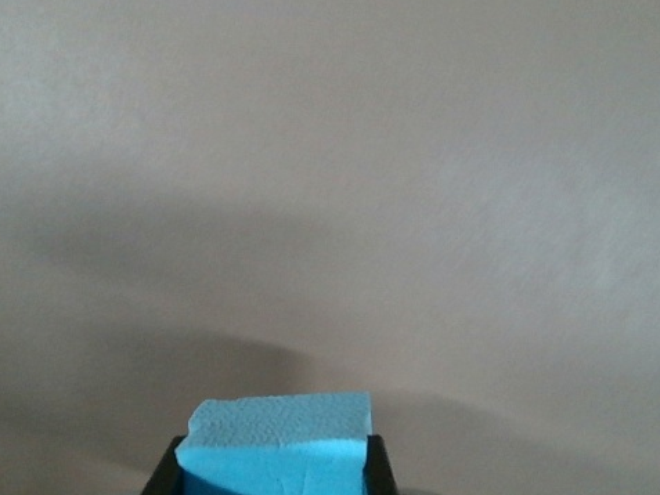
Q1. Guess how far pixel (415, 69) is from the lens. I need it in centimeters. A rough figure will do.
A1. 23 cm

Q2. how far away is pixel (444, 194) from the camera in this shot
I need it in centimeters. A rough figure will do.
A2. 23 cm

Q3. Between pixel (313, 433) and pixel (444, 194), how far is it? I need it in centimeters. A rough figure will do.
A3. 13 cm

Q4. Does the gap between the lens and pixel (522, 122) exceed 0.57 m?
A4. no

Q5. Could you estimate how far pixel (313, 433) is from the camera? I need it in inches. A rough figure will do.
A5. 5 in

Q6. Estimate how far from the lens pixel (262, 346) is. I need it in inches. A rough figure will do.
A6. 9 in

